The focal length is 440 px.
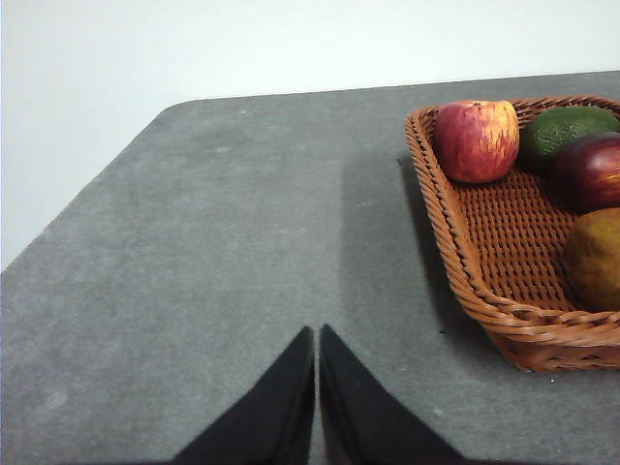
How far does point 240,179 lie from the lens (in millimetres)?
465

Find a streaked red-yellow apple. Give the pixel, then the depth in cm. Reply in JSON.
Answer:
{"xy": [475, 140], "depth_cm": 35.7}

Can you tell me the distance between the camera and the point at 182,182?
18.46 inches

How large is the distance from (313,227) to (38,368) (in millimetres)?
218

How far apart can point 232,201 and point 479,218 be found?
0.738 feet

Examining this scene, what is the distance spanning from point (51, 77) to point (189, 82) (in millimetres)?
216

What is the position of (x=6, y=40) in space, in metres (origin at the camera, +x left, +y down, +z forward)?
(0.470, -0.292, 0.661)

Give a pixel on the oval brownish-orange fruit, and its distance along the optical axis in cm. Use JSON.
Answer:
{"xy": [593, 256], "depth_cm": 24.7}

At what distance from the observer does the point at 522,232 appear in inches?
13.01

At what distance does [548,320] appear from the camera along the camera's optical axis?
0.639 feet

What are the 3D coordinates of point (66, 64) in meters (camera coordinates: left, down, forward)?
(0.389, -0.262, 0.684)

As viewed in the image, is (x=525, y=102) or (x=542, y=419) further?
(x=525, y=102)

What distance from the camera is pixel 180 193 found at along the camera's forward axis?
45.0 cm

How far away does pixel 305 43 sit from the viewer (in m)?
0.661

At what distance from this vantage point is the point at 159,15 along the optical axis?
646mm

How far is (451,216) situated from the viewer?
0.880ft

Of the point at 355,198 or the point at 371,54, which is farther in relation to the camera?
the point at 371,54

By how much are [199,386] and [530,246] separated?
9.53 inches

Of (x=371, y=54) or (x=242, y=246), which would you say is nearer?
(x=242, y=246)
